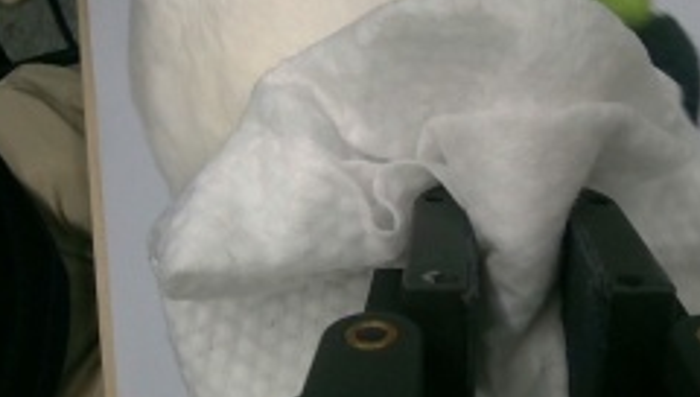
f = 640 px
The distance from the bunched white wet wipe at column 438, row 156 to the point at column 681, row 118 is 4.4 centimeters.
Between the point at column 514, row 170 and the point at column 121, row 144, the more distant from the lens is the point at column 121, row 144.
The distance from the camera to the bunched white wet wipe at column 438, row 156 comes out to 9.6 centimeters.
The camera is separated from the point at column 681, row 118 by 10.2 centimeters.
